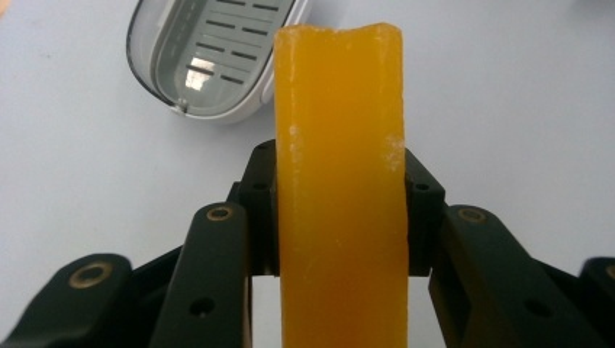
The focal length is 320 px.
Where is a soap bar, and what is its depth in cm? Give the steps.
Location: (341, 190)
Edges: (278, 188), (404, 184)
Apparent span = √((404 − 278)² + (188 − 184)²) = 126 px
Physical span ≈ 3.2 cm
Distance = focal length × physical span / apparent span = 320 × 3.2 / 126 = 8.1 cm
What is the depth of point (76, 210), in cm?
23.6
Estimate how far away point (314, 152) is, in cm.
7.8
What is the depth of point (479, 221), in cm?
7.3
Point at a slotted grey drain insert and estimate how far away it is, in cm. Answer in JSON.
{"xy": [219, 50], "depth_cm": 20.1}
